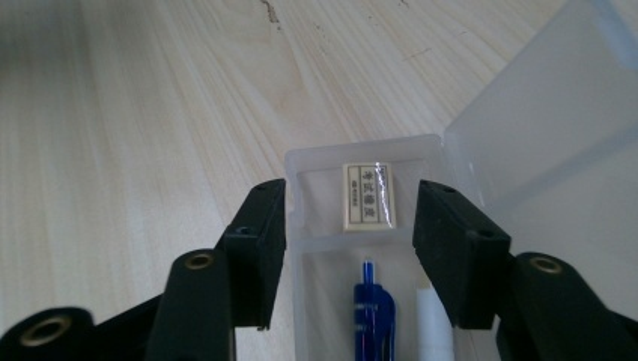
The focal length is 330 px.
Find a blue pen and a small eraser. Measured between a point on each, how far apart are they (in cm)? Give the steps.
Blue pen: pixel (375, 312), depth ≈ 12.7 cm
Small eraser: pixel (369, 191), depth ≈ 14.5 cm
Offset across the image ≈ 4.6 cm
Depth offset = 14.5 - 12.7 = 1.8 cm
Straight-line distance = √(offset across the image² + depth offset²) = √(4.6² + 1.8²) = 4.9 cm
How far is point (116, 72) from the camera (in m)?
0.21
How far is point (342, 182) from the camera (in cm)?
16.3
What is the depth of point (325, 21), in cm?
21.3
